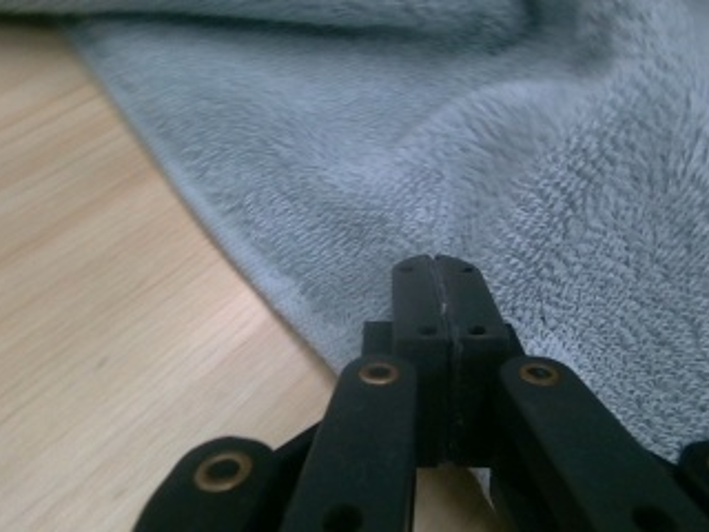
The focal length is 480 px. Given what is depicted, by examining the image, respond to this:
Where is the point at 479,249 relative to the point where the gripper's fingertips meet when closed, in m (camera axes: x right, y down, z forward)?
(0.015, -0.012, 0.009)

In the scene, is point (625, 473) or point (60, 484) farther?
point (60, 484)

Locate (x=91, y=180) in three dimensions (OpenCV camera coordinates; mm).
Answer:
(-64, -21, 122)

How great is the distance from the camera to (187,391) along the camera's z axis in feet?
0.344

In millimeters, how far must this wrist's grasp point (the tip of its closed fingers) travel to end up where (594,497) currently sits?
67

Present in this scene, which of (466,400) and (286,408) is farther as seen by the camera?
(286,408)

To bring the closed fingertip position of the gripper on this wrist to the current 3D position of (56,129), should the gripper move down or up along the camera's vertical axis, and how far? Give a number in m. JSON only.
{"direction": "up", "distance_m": 0.042}

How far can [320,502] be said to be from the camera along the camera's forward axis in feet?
0.163

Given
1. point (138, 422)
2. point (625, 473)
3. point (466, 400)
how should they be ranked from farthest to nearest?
point (138, 422), point (466, 400), point (625, 473)

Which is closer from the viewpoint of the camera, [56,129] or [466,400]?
[466,400]

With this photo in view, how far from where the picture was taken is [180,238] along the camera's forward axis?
101 mm

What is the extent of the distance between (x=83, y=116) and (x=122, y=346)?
64mm

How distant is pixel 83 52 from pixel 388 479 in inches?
5.23

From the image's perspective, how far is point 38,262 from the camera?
0.360ft

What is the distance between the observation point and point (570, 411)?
61 mm

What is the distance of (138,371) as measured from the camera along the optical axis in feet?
0.343

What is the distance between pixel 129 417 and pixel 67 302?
0.095ft

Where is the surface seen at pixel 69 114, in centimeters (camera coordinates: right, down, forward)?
(-7.3, -3.9, 12.9)

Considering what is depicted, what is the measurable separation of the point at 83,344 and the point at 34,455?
2.2 centimetres

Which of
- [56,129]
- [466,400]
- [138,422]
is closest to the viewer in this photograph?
[466,400]

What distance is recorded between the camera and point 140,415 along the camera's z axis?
0.330ft

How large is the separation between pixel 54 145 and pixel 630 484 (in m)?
0.138

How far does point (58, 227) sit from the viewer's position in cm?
11.4

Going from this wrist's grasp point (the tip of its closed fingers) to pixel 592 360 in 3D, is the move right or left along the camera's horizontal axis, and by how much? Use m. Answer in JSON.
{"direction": "right", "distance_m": 0.039}

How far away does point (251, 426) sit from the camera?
0.104 metres

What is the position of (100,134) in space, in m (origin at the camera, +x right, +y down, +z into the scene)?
(-0.064, -0.034, 0.127)
